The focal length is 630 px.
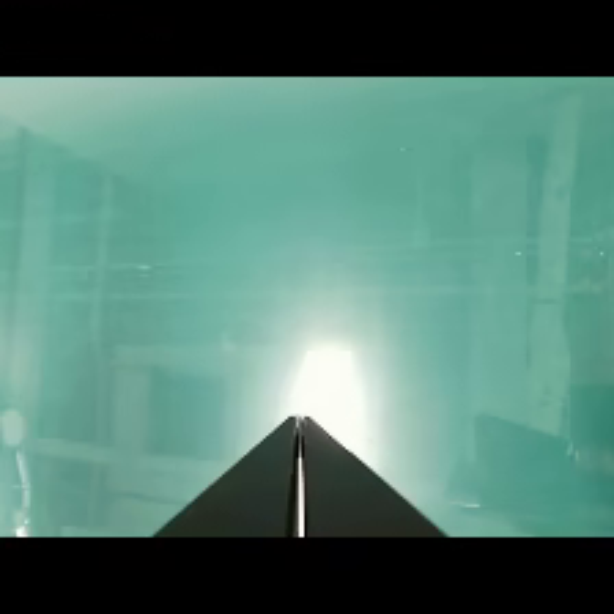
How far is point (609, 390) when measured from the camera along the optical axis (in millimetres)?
252

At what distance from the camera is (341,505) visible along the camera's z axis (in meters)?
0.118

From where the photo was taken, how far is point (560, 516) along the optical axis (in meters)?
0.256

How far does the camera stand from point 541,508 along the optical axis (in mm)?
259

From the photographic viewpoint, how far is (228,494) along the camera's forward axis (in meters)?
0.119

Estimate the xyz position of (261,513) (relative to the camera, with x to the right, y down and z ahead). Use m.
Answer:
(-0.001, 0.031, 0.111)

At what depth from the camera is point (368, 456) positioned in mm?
292

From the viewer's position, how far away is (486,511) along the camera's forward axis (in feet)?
0.881

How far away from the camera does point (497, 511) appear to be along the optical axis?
10.50 inches

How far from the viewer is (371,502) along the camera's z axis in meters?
0.117
